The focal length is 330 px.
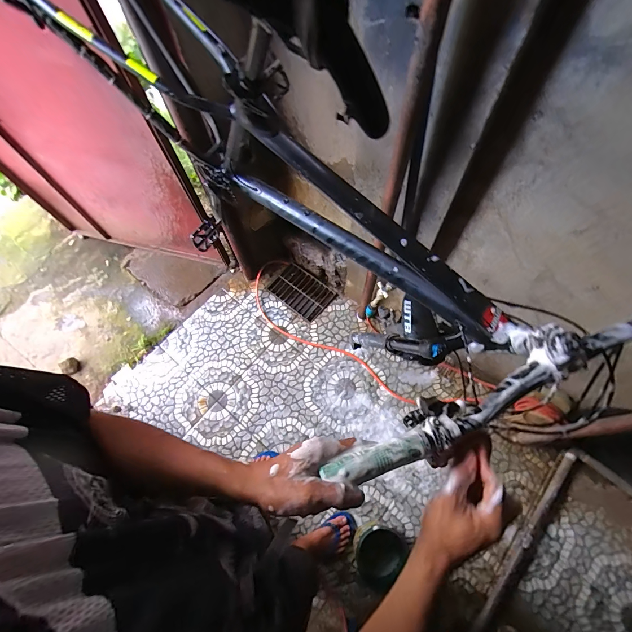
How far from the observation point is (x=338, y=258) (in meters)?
1.435

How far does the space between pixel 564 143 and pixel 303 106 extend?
0.681m

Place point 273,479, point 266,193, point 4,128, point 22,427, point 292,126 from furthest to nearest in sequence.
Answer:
point 4,128 > point 292,126 > point 266,193 > point 273,479 > point 22,427

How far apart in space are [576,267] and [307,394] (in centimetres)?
104.5

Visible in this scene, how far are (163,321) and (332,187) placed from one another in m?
1.355

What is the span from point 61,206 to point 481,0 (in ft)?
5.938

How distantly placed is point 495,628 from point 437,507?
113.7 cm

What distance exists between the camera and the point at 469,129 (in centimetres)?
64.3

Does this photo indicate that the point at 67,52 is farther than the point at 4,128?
No

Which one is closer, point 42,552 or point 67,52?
point 42,552

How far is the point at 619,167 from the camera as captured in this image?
594mm

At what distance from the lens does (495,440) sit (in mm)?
1334

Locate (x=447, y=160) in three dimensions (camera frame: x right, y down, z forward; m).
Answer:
(0.285, -0.338, 0.716)

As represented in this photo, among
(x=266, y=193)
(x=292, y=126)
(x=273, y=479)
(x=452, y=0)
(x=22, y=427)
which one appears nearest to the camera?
(x=22, y=427)

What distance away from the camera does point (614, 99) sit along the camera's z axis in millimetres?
528

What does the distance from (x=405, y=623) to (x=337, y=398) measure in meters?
1.117

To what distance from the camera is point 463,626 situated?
109.6 centimetres

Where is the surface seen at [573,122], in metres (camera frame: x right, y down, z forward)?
(0.459, -0.345, 0.588)

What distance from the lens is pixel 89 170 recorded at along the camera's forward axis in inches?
50.08

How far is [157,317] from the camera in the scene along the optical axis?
5.395 ft

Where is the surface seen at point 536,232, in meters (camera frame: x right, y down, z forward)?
(0.529, -0.201, 0.792)

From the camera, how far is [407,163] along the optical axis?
731 mm

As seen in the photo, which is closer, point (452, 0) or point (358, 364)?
point (452, 0)
